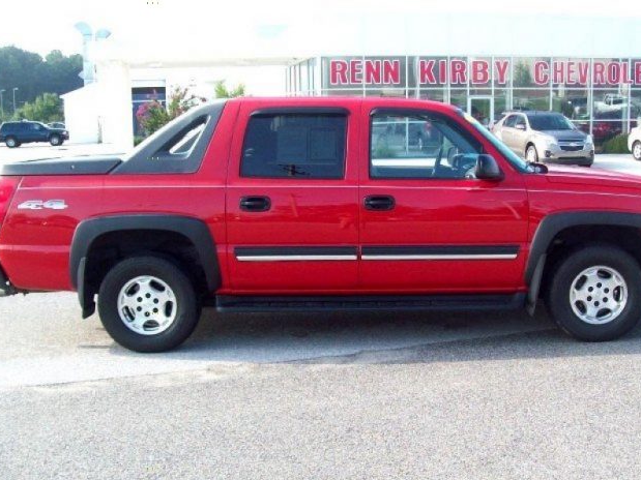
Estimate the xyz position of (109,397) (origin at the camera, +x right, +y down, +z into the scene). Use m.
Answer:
(-1.36, 1.02, 5.62)

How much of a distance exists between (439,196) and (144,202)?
219cm

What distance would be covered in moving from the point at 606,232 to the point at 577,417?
7.32 feet

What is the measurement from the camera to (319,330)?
7.32 meters

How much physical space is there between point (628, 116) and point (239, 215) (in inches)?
1367

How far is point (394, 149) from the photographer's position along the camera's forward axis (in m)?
6.64

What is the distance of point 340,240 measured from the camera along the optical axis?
21.3 feet

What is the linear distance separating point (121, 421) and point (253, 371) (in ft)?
3.98

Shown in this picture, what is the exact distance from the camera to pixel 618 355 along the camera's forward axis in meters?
6.33

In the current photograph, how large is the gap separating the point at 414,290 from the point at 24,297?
4.49m

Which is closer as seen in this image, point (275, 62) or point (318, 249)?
point (318, 249)

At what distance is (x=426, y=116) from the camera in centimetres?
675

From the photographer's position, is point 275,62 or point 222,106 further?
point 275,62

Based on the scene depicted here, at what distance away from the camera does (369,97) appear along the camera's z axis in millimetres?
7023

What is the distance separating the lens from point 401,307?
656 cm

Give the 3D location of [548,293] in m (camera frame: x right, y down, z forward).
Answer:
(1.79, 0.42, 6.75)

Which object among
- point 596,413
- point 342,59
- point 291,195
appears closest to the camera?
point 596,413

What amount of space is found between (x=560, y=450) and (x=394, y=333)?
274 centimetres

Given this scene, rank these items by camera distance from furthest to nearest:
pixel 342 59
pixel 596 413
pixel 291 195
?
pixel 342 59 → pixel 291 195 → pixel 596 413

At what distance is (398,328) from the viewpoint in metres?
7.34

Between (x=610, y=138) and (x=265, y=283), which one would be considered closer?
(x=265, y=283)

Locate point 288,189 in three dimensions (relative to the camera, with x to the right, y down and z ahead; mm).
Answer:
(-238, -373, 6470)

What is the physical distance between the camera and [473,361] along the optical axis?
20.5ft
